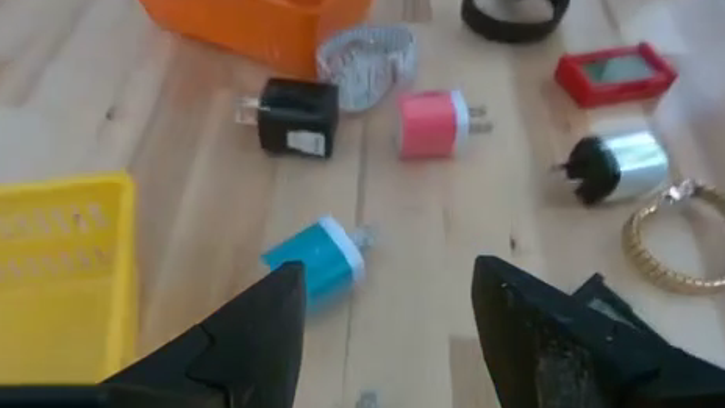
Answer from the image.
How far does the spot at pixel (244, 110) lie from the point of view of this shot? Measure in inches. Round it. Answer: Roughly 12 in from the viewpoint.
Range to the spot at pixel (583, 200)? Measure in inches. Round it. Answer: Looks like 10 in.
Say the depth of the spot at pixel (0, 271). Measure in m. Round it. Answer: I'd say 0.21 m.
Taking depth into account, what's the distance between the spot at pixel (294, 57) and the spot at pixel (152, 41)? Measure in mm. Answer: About 104 mm.
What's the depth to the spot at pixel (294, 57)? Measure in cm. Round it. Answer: Approximately 30 cm.
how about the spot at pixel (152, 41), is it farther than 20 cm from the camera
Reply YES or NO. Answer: YES
